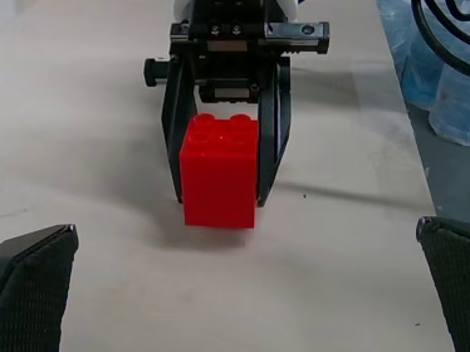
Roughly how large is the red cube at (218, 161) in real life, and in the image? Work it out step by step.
Actual span ~ 4.6 cm
Edge pixels: (217, 226), (220, 119)
Span in pixels = sqrt((220 - 217)**2 + (226 - 119)**2) = 107 px
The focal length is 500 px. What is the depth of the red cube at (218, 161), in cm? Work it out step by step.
Distance = focal length * actual span / span in pixels = 500 * 4.6 / 107 = 21.5 cm
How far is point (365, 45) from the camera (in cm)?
40.9
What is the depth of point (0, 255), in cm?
7.7
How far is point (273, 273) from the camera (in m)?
0.212
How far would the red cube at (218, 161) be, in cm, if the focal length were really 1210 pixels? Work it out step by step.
Distance = focal length * actual span / span in pixels = 1210 * 4.6 / 107 = 52.0 cm
